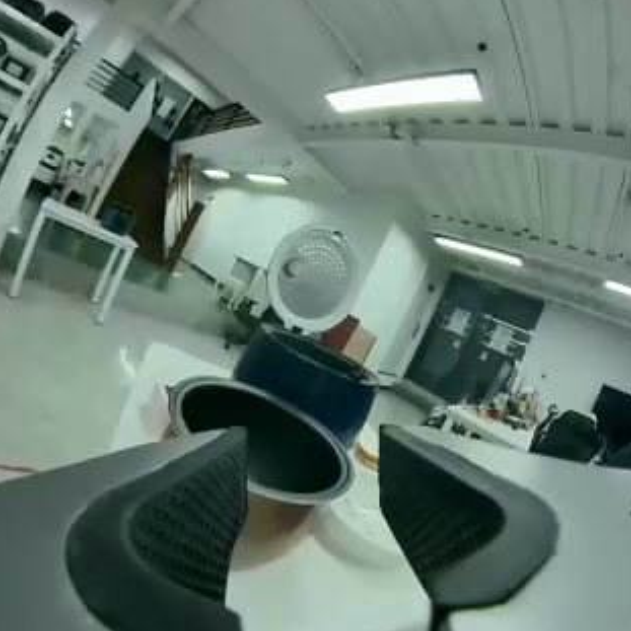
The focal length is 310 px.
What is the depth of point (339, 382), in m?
0.497
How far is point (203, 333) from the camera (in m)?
3.418
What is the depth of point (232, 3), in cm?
198.0
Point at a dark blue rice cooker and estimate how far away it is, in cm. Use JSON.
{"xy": [305, 374], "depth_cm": 49.1}
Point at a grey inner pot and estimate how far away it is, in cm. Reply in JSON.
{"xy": [264, 447], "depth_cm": 41.0}
